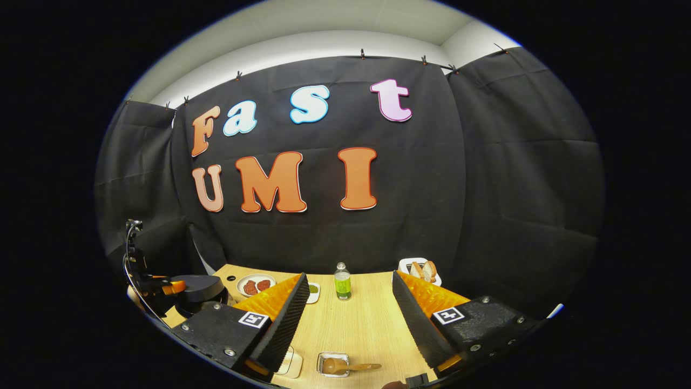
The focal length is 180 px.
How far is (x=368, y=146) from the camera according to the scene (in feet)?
2.347

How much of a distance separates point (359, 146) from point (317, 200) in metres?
0.326

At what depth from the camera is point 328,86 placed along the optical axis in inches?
26.03

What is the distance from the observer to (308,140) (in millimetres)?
714

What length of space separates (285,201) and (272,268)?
468 mm

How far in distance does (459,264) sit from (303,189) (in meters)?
0.926

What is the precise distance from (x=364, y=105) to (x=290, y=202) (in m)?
0.613

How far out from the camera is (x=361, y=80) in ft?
2.138

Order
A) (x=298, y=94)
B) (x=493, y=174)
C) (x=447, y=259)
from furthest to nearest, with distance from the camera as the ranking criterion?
(x=447, y=259), (x=298, y=94), (x=493, y=174)

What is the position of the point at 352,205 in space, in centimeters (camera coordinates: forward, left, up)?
(76.3, -2.7, -3.3)

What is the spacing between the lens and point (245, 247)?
83.5cm

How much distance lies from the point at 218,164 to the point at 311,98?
641mm

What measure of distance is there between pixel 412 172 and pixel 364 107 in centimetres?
40.0

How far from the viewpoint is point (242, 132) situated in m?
0.713

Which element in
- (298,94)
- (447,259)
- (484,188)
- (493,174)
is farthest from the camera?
(447,259)

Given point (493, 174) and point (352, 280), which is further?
point (352, 280)

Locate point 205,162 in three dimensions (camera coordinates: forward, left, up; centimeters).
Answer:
(74.7, 84.2, 24.4)

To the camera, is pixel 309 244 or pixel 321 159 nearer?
pixel 321 159

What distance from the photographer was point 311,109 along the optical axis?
2.250 feet

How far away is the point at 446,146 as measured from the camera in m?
0.696

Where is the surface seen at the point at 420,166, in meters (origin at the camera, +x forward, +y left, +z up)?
(0.721, -0.336, 0.167)

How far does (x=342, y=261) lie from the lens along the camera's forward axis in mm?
817
